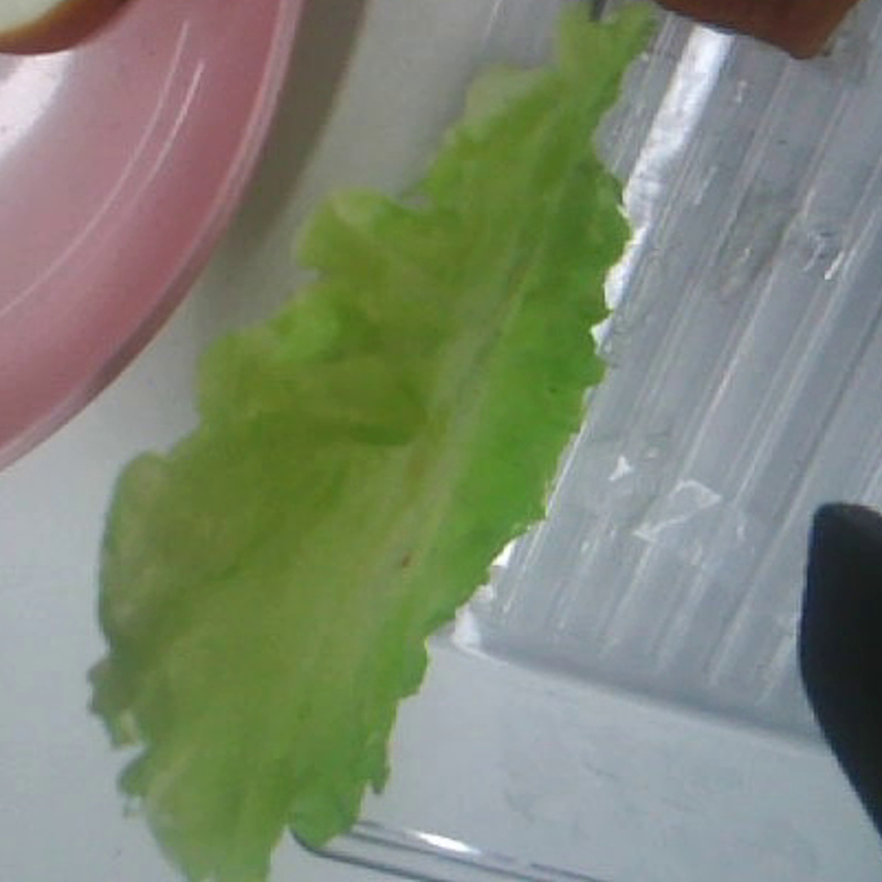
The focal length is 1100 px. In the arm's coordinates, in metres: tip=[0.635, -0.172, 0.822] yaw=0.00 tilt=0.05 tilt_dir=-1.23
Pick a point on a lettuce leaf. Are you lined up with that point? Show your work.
Lettuce leaf: pixel (368, 489)
Going straight down, the gripper lands at: (366, 558)
Gap right in the picture ≈ 0.000 m
Gap up in the picture ≈ 0.009 m
Picture right, in the arm's axes = (cos(yaw), sin(yaw)) = (cos(0.00), sin(0.00)) = (1.000, 0.000)
Picture up, in the arm's axes = (-sin(yaw), cos(yaw)) = (0.000, 1.000)
Move = gap right · picture right + gap up · picture up = 0.000 · (1.000, 0.000) + 0.009 · (0.000, 1.000) = (0.000, 0.009) m
Target = tip + move = (0.635, -0.172) + (0.000, 0.009) = (0.635, -0.163) m
Distance to move = √(0.000² + 0.009²) = 0.009 m
Lined up (within 0.02 m)? 0.009 < 0.02, so yes
